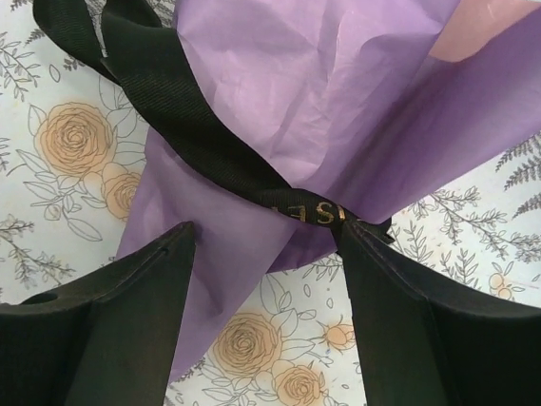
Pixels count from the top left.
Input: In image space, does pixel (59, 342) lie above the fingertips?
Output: No.
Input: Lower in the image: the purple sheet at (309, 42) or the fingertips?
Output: The fingertips are lower in the image.
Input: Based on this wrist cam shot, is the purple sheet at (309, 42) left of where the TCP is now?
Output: No
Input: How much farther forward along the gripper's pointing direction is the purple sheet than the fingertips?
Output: The forward offset of the purple sheet from the gripper's fingertips along the tool axis is 4.6 cm.
